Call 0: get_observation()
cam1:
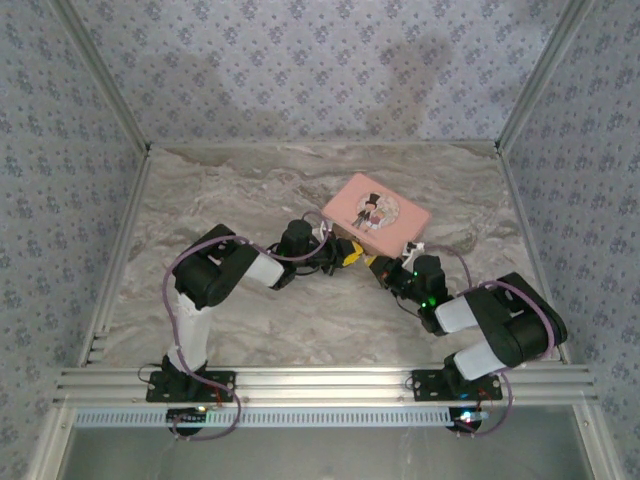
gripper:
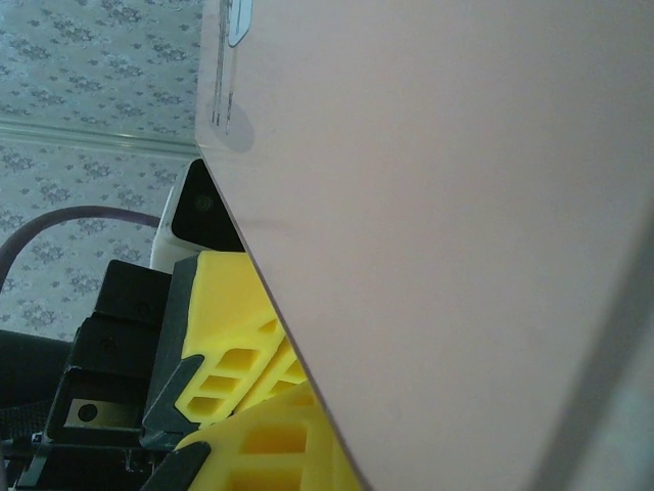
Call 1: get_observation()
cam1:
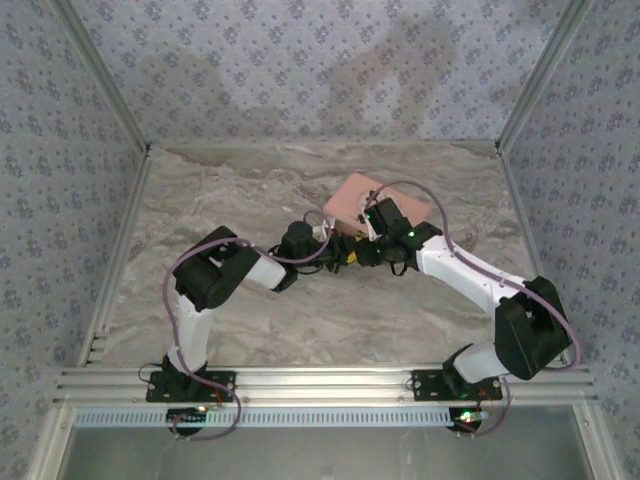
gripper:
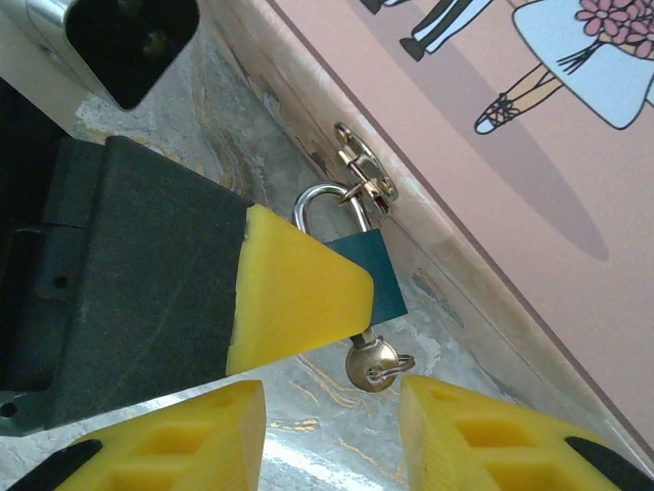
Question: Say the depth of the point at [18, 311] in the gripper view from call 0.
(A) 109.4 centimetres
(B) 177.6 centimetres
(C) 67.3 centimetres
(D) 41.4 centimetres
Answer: (C)

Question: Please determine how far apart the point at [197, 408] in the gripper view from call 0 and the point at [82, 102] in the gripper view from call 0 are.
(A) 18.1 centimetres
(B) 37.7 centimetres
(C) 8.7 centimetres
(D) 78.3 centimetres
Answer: (D)

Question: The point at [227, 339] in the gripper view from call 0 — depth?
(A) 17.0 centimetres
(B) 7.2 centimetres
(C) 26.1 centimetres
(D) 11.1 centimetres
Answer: (D)

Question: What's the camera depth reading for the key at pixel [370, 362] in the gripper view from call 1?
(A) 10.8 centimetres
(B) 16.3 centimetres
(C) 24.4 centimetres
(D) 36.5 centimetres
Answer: (A)

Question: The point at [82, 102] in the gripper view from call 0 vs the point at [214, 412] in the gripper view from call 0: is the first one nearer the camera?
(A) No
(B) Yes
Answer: (A)

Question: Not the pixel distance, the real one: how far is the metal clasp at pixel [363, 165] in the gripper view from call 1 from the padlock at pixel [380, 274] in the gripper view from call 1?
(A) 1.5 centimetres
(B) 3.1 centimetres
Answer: (B)

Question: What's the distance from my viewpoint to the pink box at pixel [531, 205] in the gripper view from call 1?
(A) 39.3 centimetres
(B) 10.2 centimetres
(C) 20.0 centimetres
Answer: (B)

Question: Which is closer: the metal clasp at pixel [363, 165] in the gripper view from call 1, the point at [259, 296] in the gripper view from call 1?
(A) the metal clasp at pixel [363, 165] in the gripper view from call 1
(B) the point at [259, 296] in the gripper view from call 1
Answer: (B)

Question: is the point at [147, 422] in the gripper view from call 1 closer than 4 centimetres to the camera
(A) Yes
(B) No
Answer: (B)

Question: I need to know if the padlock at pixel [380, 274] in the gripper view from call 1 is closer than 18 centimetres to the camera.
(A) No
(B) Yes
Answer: (B)

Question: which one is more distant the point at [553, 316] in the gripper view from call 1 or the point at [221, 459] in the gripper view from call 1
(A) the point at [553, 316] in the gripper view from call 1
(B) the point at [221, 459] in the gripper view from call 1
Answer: (A)

